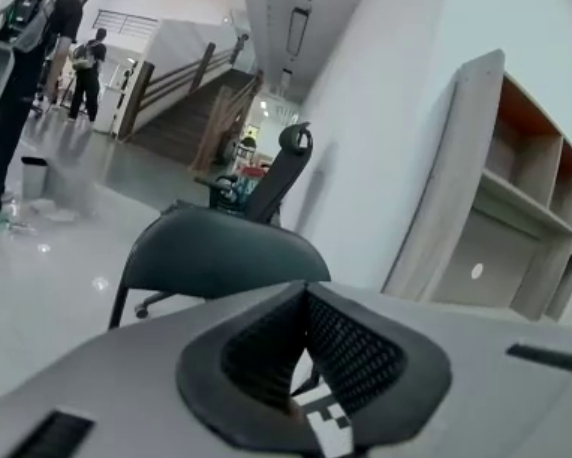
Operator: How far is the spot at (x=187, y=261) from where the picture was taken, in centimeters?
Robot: 45.2 centimeters.
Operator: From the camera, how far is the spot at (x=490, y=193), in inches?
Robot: 18.0 inches.
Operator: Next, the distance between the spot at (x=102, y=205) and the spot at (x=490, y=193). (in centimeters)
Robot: 223.9 centimeters.
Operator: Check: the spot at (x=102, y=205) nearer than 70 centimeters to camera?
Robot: No.
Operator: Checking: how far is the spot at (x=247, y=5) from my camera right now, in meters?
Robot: 2.185 meters.
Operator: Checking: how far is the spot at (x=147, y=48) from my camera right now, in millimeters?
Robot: 2566 millimeters.
